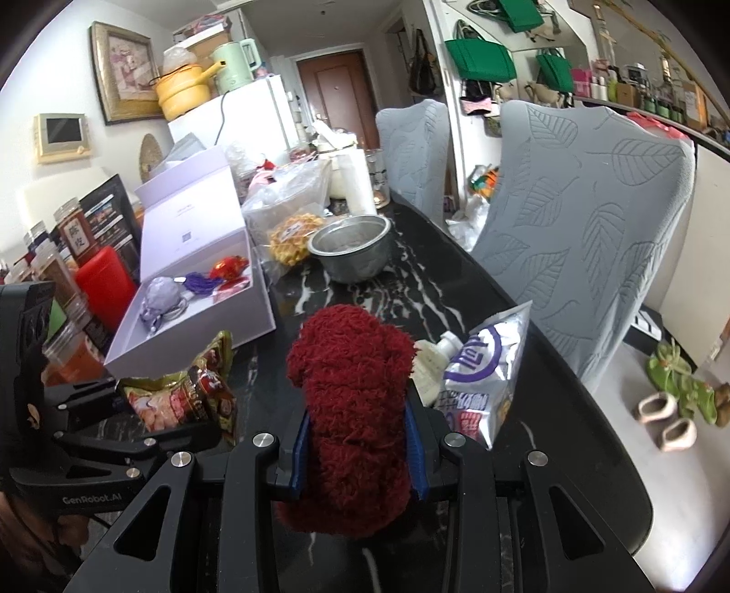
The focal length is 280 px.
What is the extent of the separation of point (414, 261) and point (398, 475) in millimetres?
289

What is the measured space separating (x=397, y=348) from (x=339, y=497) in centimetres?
5.9

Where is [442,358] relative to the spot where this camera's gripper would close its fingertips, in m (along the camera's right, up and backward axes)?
(0.057, 0.004, -0.060)

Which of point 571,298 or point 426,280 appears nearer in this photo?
point 426,280

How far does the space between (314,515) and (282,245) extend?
35.1 centimetres

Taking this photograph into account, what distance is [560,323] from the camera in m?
0.375

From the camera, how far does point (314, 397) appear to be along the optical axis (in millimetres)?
94

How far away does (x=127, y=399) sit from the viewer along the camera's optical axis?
135mm

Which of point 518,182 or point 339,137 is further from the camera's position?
point 339,137

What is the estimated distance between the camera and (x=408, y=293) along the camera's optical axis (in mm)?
294

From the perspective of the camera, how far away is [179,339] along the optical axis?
25.5cm

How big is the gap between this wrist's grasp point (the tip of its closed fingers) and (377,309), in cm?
16.4

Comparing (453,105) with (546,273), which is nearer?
(546,273)

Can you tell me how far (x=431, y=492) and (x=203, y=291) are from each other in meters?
0.430

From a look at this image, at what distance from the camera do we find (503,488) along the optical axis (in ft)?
0.201

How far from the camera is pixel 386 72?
244.8 cm

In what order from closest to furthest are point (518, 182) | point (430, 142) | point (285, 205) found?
point (285, 205), point (518, 182), point (430, 142)

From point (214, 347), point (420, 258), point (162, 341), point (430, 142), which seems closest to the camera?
point (214, 347)

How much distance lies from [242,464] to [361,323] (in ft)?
0.227

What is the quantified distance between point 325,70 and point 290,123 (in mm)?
3082

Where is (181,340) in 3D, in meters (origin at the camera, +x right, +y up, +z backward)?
(-0.190, -0.031, -0.257)

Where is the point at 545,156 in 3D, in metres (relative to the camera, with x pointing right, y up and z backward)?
(0.347, 0.289, -0.379)

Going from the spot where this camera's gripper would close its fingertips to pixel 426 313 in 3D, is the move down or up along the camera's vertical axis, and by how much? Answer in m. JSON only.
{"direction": "up", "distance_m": 0.035}

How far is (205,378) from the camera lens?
15.0cm

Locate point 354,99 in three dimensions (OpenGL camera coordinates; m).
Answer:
(-0.061, 2.912, -3.055)

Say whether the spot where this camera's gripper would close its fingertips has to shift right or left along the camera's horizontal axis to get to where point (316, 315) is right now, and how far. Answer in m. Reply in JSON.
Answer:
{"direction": "left", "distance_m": 0.021}

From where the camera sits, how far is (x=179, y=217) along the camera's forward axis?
0.445 meters
